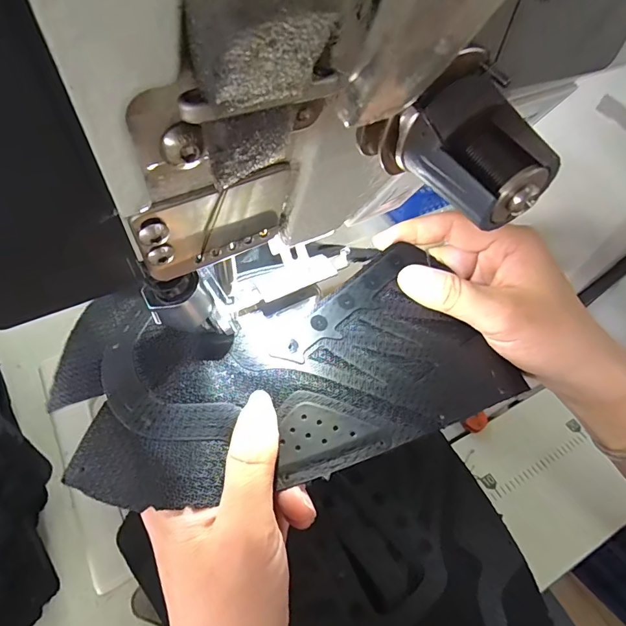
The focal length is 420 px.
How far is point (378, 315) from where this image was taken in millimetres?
219

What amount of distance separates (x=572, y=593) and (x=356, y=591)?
1036mm

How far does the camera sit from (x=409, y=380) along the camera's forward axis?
20.3cm

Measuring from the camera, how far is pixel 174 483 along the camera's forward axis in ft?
0.563

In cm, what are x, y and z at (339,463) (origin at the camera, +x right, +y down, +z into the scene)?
(1.1, 6.4, 18.0)

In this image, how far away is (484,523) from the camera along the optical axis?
281 millimetres

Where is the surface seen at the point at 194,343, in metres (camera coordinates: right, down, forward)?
(-0.056, 0.014, 0.200)

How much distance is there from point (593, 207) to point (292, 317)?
9.20 inches

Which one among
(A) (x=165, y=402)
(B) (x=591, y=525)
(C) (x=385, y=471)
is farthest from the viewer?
(B) (x=591, y=525)

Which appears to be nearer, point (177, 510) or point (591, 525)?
point (177, 510)

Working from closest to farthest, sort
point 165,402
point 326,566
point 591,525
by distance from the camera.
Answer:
1. point 165,402
2. point 326,566
3. point 591,525

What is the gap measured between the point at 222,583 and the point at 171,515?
0.106 feet

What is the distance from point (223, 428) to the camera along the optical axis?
18.5 cm

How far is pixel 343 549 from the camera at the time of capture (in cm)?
26.8

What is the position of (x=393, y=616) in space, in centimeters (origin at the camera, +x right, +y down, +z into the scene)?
(4.8, 18.0, 25.1)

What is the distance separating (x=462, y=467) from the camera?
0.306 meters

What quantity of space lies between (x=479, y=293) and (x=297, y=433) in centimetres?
11.5

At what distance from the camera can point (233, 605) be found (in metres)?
0.149

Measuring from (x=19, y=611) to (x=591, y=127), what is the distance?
0.468 m

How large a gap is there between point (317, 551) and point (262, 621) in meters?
0.119

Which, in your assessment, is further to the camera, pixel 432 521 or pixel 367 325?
pixel 432 521

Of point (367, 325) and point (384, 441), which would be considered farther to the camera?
point (367, 325)

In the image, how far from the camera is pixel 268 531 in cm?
15.8
